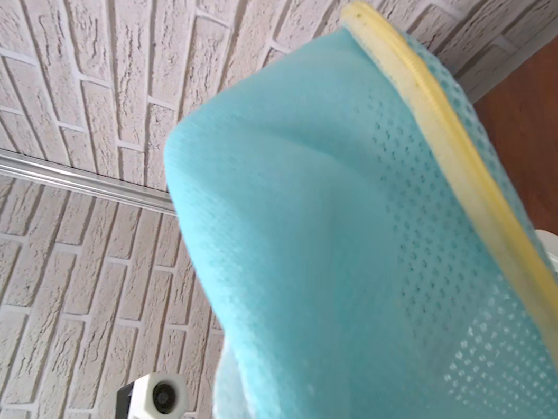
Which is farther away in this picture, the surface at <62, 43> or the surface at <7, 329>? -> surface at <7, 329>
Which is farther away in this picture, the surface at <246, 124> or the surface at <472, 16>? -> surface at <472, 16>
Which is farther away in this picture, the surface at <499, 178> or the surface at <85, 269>? -> surface at <85, 269>
What's the range from the camera to the surface at <466, 123> in cm? No need to be exact. Digits only. -> 9
Q: distance between the surface at <62, 43> and the surface at <499, 178> in cm? No need to be exact. Digits only. -> 58
How far does the surface at <466, 123> sit from the surface at <246, 124> in cm? No need to be exact. Digits only. -> 6
